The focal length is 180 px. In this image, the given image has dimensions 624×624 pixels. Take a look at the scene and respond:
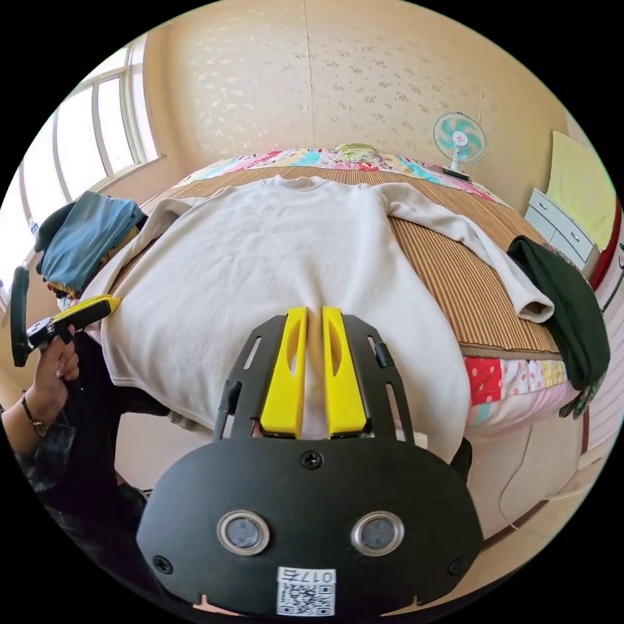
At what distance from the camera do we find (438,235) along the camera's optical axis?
1.014 feet

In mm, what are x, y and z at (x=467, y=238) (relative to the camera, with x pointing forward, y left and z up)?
(282, -318, 152)

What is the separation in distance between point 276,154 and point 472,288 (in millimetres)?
1624

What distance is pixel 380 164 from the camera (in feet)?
2.744

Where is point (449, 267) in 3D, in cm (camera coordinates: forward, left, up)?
(24.2, -21.8, 7.2)

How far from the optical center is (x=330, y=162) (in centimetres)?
87.7

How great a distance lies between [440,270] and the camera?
0.778ft

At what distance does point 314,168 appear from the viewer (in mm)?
697

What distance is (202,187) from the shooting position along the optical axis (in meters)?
0.663

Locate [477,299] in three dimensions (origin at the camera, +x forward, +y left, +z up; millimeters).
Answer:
(200, -235, 19)

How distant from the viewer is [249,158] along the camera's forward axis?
1.143 m

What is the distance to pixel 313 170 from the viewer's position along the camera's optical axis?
0.671 meters

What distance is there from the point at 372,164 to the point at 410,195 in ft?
2.395

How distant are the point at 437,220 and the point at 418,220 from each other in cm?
4.7

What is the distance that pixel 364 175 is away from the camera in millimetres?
614
